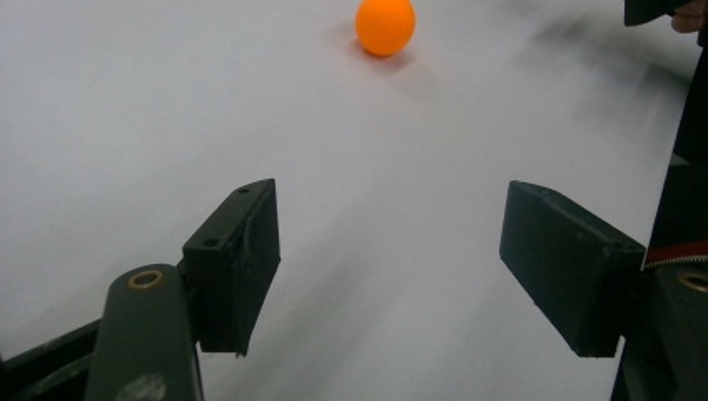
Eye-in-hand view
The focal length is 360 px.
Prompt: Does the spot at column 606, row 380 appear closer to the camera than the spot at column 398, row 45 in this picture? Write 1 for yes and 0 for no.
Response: 1

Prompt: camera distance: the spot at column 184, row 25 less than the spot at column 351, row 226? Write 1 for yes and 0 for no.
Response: 0

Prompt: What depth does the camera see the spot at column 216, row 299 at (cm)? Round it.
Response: 7 cm.

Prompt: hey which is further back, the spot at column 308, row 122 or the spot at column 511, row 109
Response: The spot at column 511, row 109.

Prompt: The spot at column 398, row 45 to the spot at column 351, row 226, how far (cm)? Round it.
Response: 14 cm.

